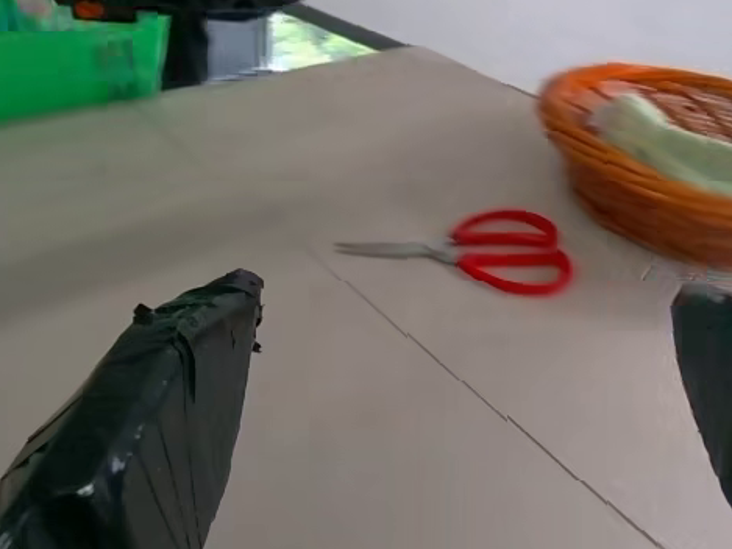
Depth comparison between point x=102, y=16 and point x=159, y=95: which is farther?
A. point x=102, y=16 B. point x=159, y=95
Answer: B. point x=159, y=95
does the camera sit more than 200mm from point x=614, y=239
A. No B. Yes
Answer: B. Yes
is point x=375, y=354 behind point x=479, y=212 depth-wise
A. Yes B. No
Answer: B. No
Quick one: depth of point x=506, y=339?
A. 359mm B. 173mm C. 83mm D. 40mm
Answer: A. 359mm
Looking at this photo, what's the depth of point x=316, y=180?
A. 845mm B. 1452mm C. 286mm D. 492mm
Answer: D. 492mm
